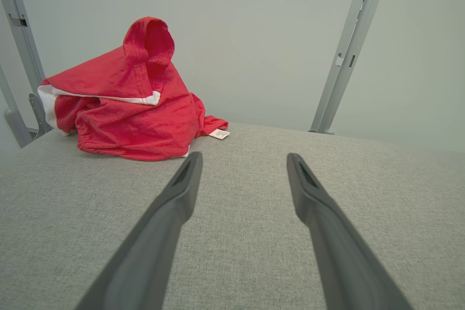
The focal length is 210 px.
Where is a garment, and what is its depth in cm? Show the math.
Location: (119, 99)
Edges: (96, 57), (162, 159)
Size in the image = sqrt((162 - 96)^2 + (159 - 57)^2) = 121 px
Physical size: about 18.0 cm
Depth = focal length * physical size / size in the image = 210 * 18.0 / 121 = 31.2 cm
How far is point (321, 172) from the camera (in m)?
0.323
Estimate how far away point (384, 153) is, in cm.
41.1
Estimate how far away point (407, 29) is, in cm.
59.3
